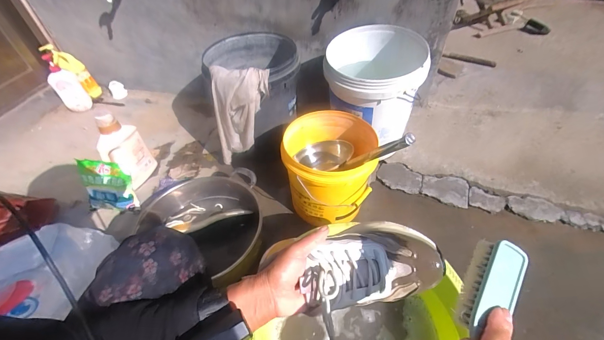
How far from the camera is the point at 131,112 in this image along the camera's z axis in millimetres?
1347

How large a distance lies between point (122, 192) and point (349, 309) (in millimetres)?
755

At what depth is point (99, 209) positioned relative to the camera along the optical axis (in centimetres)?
94.7

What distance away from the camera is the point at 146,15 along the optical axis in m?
1.191

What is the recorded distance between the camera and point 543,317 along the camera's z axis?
2.283 ft

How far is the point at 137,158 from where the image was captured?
38.06 inches

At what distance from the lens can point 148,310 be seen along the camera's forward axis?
325mm

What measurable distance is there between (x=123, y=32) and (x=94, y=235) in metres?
0.949

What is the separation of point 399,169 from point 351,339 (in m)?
0.619

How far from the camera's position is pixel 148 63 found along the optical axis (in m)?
1.361

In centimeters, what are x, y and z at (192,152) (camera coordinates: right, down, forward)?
(-44.5, -7.1, 114.0)

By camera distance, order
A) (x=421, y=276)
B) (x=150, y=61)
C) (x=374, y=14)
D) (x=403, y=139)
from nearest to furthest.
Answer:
(x=421, y=276) < (x=403, y=139) < (x=374, y=14) < (x=150, y=61)

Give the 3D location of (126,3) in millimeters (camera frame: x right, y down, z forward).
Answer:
(-739, -700, 1176)

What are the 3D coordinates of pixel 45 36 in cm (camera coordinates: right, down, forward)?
(-119.2, -62.1, 129.6)

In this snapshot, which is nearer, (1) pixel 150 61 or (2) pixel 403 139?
(2) pixel 403 139

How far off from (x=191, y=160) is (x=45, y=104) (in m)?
0.865

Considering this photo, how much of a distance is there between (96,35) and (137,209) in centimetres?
94.4

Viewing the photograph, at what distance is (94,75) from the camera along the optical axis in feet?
4.674

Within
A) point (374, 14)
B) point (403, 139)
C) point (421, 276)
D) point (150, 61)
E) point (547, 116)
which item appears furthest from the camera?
point (150, 61)

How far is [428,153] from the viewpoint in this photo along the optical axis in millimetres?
1056

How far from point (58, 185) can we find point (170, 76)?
678 mm

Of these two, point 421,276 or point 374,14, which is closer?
point 421,276

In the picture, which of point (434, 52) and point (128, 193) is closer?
point (128, 193)
